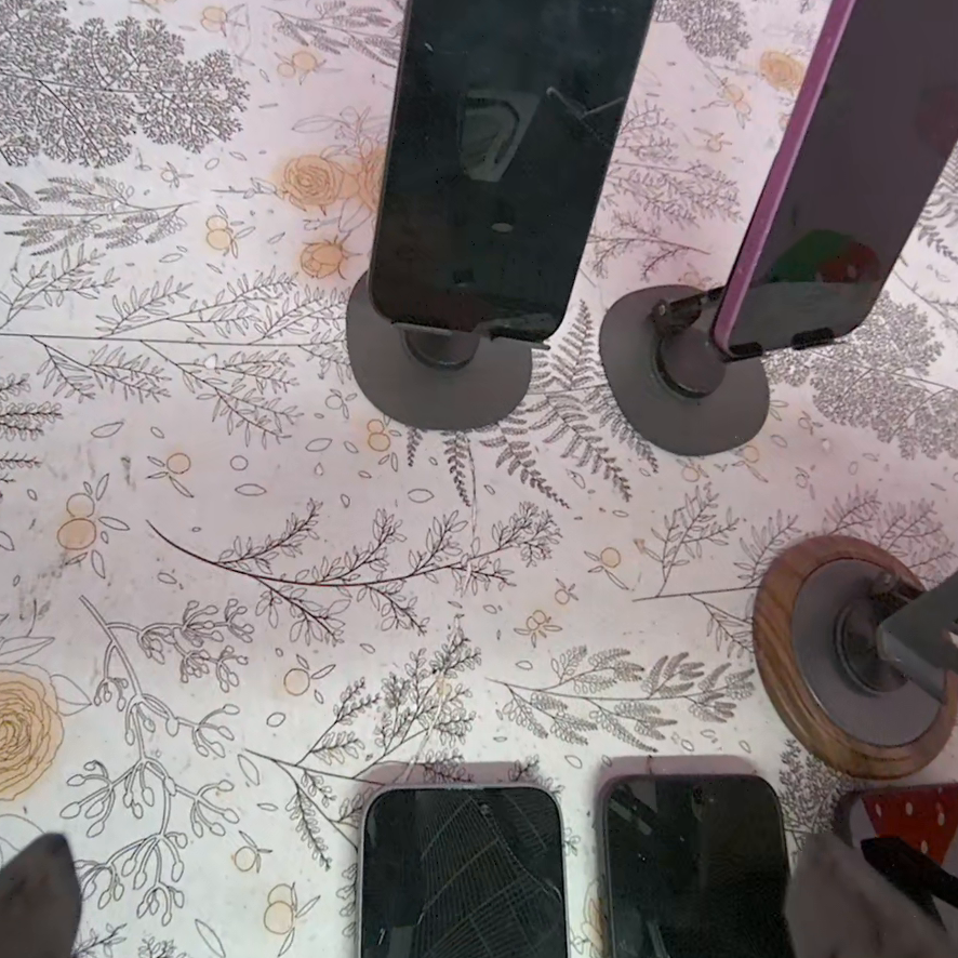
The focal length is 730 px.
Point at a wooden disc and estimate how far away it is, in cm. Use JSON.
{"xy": [861, 758], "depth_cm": 29.0}
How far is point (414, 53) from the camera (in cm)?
21.3
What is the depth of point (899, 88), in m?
0.224
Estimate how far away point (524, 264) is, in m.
0.249
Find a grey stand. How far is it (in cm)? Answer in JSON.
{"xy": [442, 380], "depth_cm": 31.4}
